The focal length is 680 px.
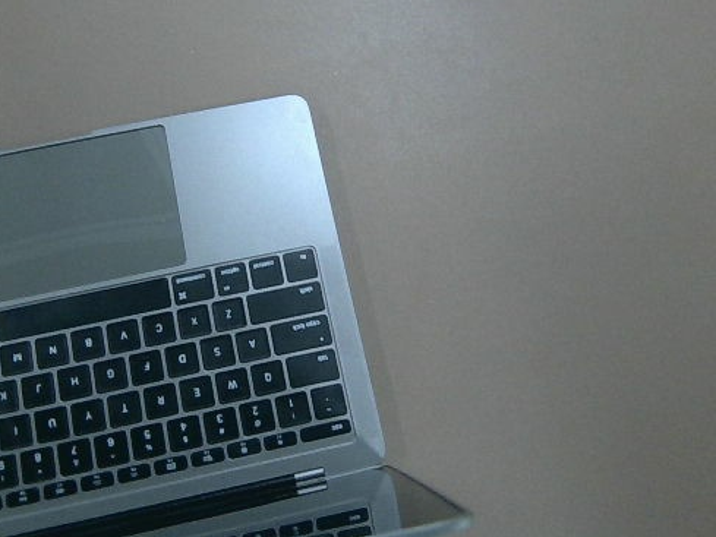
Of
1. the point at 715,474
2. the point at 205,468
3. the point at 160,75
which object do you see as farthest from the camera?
the point at 160,75

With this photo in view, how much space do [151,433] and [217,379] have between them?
0.141ft

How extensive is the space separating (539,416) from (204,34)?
0.296 meters

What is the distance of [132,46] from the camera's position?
15.84 inches

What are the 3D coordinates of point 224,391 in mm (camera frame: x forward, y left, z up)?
(354, 70, -64)

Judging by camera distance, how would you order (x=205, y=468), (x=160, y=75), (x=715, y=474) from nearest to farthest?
(x=205, y=468)
(x=715, y=474)
(x=160, y=75)

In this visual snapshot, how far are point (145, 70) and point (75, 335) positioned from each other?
16.3 centimetres

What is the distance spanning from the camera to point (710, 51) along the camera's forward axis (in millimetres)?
423

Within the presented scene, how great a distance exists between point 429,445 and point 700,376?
0.501ft

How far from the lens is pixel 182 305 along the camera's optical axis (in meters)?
0.362

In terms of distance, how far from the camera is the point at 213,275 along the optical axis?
0.366 m

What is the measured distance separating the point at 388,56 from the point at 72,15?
197 millimetres

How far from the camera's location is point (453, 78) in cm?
41.0

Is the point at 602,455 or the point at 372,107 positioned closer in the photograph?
the point at 602,455

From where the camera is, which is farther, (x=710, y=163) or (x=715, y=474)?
(x=710, y=163)

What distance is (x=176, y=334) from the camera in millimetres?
358

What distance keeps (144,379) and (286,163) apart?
142mm

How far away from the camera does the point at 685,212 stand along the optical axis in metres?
0.400

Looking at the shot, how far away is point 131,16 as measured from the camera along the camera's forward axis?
0.406m

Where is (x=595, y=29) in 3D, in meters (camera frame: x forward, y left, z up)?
(0.422, -0.146, 0.148)

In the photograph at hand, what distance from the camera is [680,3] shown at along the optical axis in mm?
429

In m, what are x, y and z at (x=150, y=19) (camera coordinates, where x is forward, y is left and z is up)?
(0.407, 0.128, 0.154)

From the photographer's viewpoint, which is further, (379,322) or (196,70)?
(196,70)
